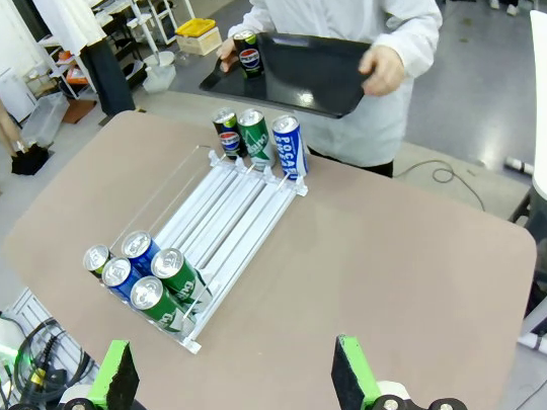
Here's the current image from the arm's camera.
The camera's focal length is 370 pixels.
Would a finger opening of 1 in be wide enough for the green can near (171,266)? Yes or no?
no
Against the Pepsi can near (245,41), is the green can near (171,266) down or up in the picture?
down
